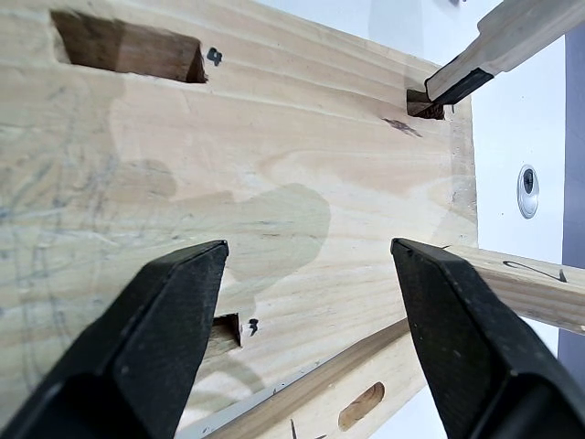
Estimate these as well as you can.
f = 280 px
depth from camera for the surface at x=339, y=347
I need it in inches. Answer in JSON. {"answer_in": 6.0}
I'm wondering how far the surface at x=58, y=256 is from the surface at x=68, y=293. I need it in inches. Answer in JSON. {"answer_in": 0.5}
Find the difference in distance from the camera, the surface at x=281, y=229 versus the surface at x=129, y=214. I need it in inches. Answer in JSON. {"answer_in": 1.2}
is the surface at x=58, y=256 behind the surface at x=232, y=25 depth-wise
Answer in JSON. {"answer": false}
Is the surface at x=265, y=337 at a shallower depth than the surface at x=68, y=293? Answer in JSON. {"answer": false}
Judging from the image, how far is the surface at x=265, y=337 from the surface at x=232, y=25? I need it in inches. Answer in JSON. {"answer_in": 5.3}
